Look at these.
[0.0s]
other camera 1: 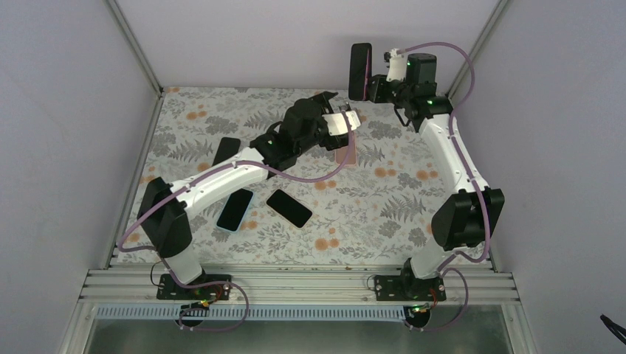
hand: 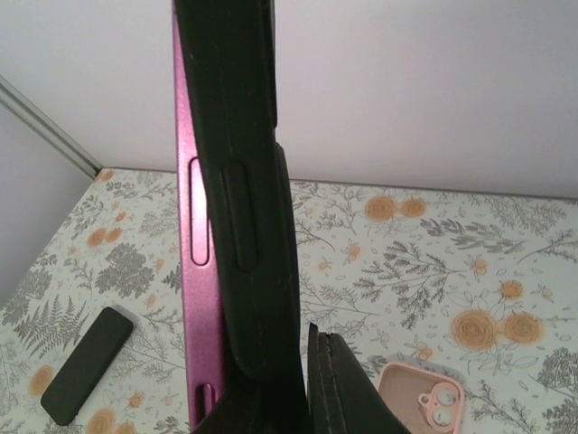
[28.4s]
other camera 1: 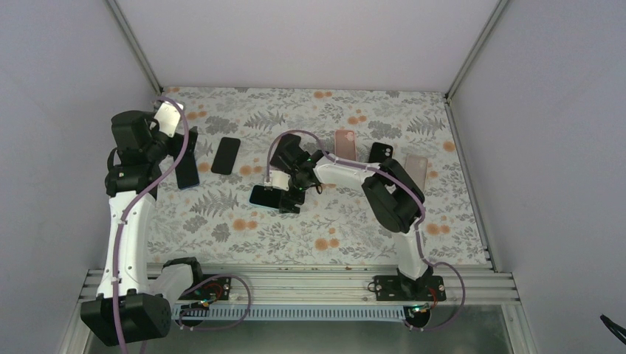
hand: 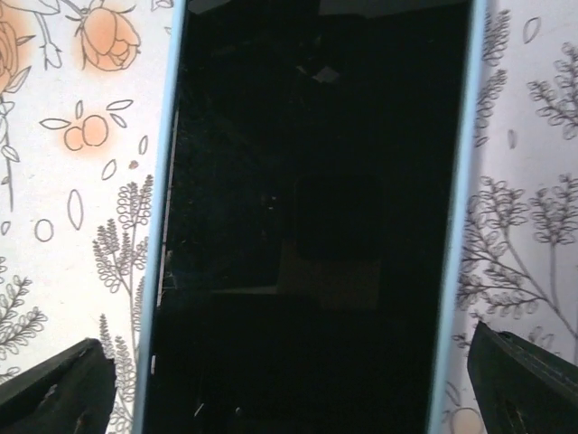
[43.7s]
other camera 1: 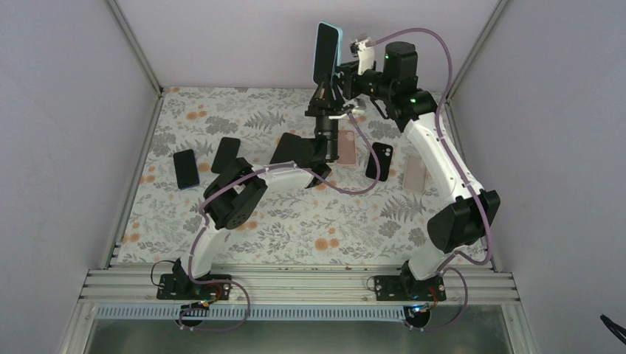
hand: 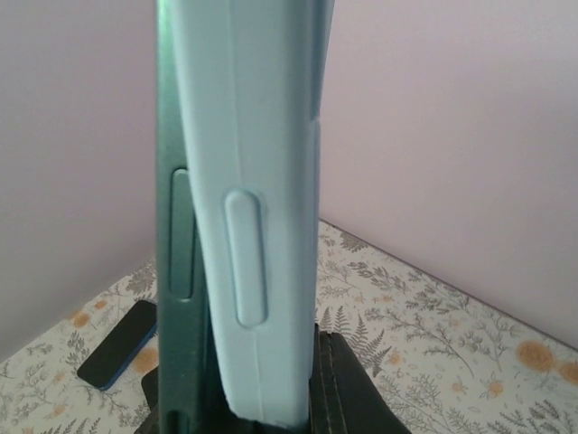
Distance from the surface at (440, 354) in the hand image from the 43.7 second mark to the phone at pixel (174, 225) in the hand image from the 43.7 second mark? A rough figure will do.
It's about 51cm.
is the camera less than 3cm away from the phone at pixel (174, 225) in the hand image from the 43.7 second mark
no
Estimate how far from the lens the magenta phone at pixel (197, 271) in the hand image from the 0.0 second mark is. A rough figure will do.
It's 6cm away.
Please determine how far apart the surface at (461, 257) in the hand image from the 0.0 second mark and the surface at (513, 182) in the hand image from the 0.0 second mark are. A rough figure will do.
Just about 10cm.
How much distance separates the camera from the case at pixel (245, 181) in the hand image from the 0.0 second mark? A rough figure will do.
Roughly 6cm.
